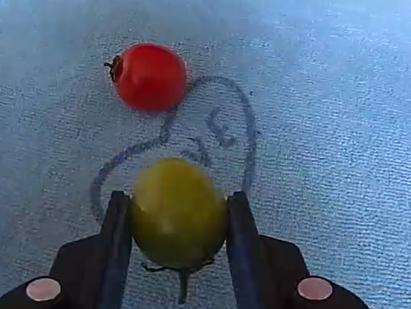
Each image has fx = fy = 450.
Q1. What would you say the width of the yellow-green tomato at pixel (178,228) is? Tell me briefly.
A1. Maybe 2.9 cm.

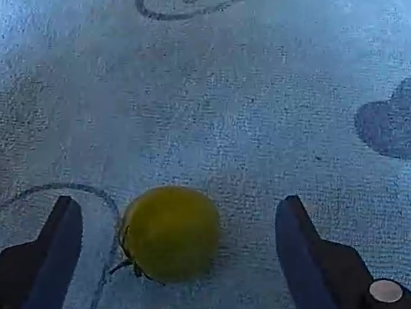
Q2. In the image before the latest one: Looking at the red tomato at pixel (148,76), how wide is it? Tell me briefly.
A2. Around 3.0 cm, I'd say.

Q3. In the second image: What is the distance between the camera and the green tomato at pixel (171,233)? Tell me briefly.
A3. Somewhere near 12.2 cm.

